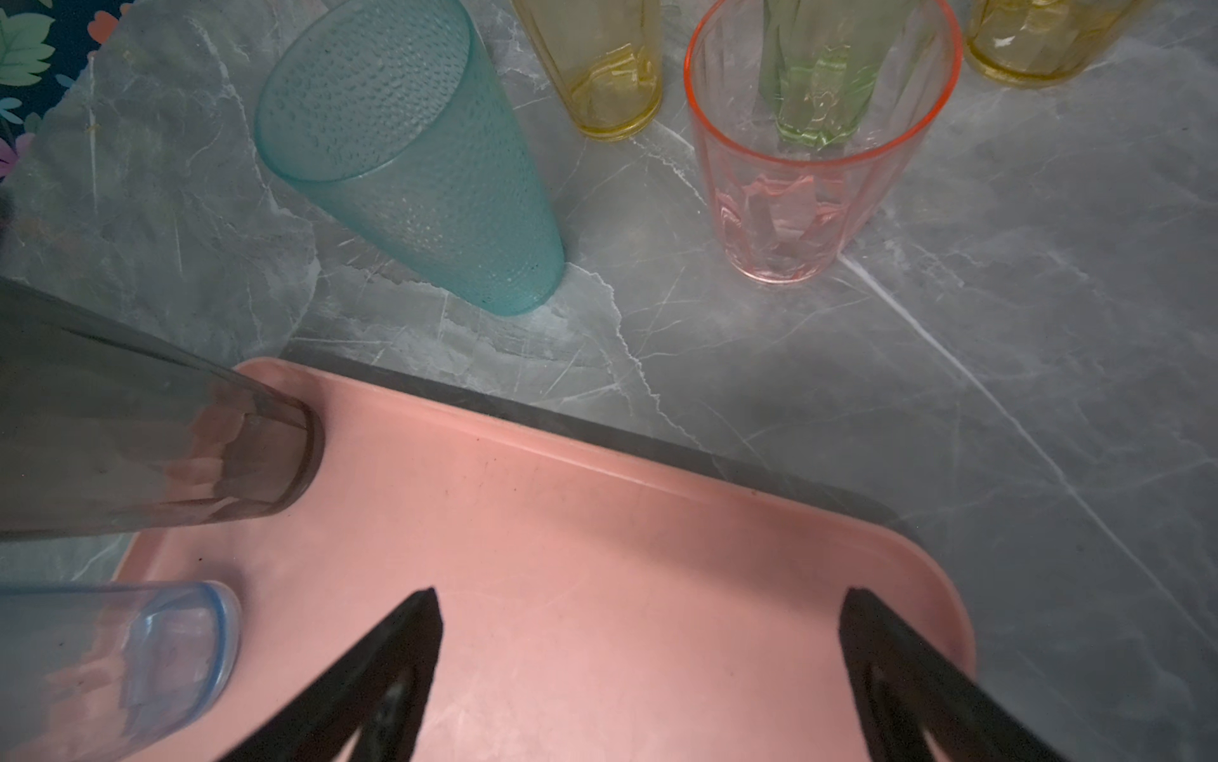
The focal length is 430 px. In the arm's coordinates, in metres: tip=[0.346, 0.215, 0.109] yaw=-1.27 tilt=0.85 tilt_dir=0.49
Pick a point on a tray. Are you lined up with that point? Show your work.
Tray: pixel (640, 588)
Spot straight below the gripper: (677, 580)
Offset right in the picture ≈ -0.016 m
Offset up in the picture ≈ -0.003 m
Picture right, in the arm's axes = (cos(yaw), sin(yaw)) = (cos(-1.27), sin(-1.27)) = (0.296, -0.955)
Picture up, in the arm's axes = (-sin(yaw), cos(yaw)) = (0.955, 0.296)
Move = offset right × picture right + offset up × picture up = -0.016 × (0.296, -0.955) + (-0.003) × (0.955, 0.296) = (-0.008, 0.014) m
New position = tip + move = (0.346, 0.215) + (-0.008, 0.014) = (0.338, 0.229) m
Length of the move = √((-0.008)² + 0.014²) = 0.016 m
Lined up (within 0.02 m)? 0.016 < 0.02, so yes
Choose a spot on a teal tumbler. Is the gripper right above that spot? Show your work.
Teal tumbler: pixel (403, 170)
Spot straight below the gripper: (677, 580)
Offset right in the picture ≈ -0.065 m
Offset up in the picture ≈ 0.111 m
Picture right, in the arm's axes = (cos(yaw), sin(yaw)) = (cos(-1.27), sin(-1.27)) = (0.296, -0.955)
Picture up, in the arm's axes = (-sin(yaw), cos(yaw)) = (0.955, 0.296)
Move = offset right × picture right + offset up × picture up = -0.065 × (0.296, -0.955) + 0.111 × (0.955, 0.296) = (0.087, 0.095) m
New position = tip + move = (0.346, 0.215) + (0.087, 0.095) = (0.433, 0.310) m
Length of the move = √(0.087² + 0.095²) = 0.129 m
Lined up (within 0.02 m)? 0.129 ≥ 0.02, so no
